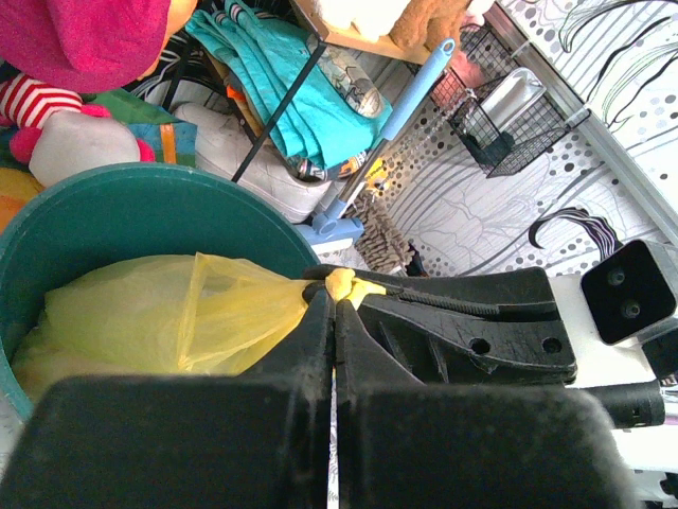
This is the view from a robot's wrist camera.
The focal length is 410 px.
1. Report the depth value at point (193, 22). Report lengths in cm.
55.4
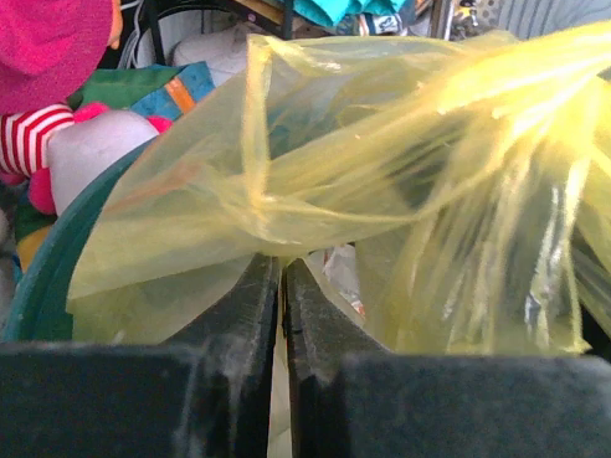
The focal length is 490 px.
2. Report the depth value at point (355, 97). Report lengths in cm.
12.0
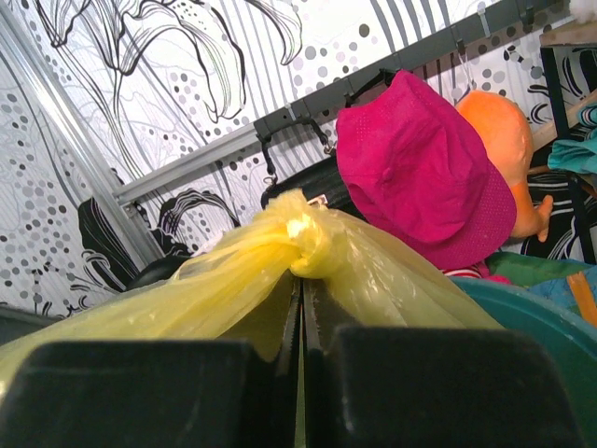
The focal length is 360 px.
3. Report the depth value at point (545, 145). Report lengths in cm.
47.5
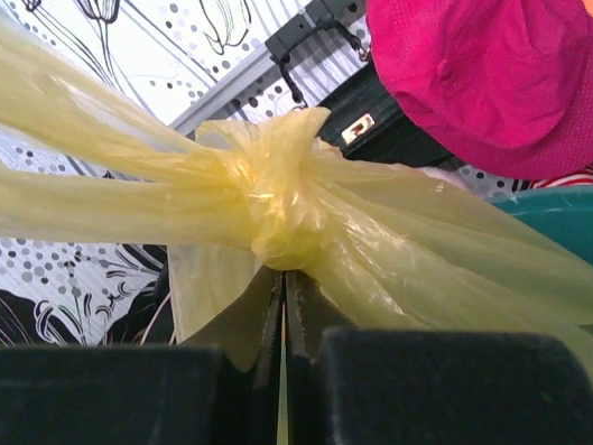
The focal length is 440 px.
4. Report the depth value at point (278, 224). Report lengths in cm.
12.7
